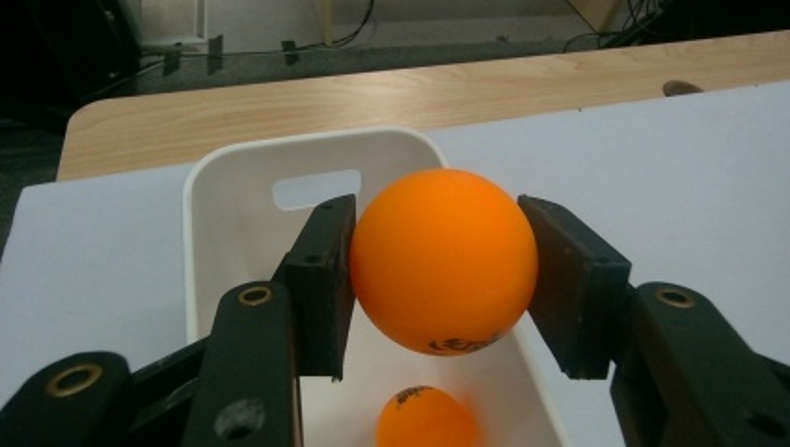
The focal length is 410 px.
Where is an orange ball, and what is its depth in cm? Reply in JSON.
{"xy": [442, 243], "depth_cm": 8.1}
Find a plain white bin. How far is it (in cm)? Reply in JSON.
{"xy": [256, 185], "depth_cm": 17.4}
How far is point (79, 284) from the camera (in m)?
0.220
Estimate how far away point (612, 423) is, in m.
0.203
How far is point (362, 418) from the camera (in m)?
0.194
